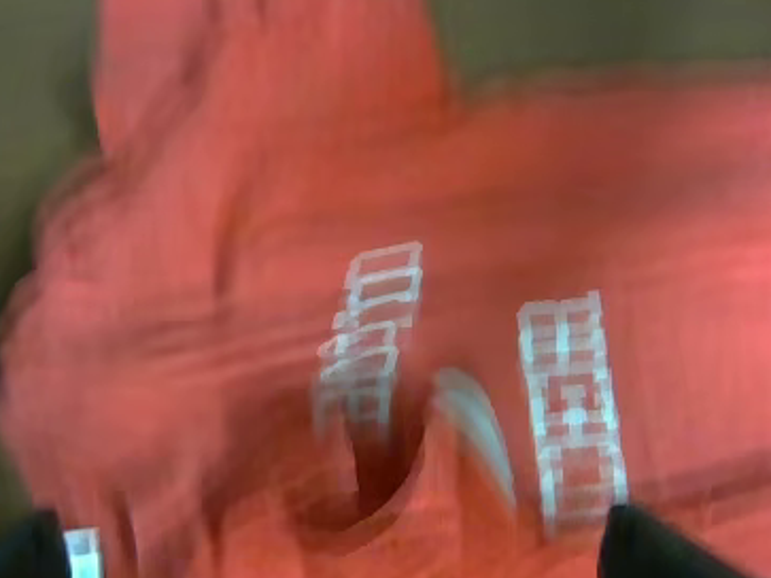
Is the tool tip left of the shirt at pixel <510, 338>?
Yep
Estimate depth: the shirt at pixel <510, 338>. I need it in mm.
380 millimeters
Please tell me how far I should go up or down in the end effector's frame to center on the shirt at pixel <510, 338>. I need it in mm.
Down 117 millimeters
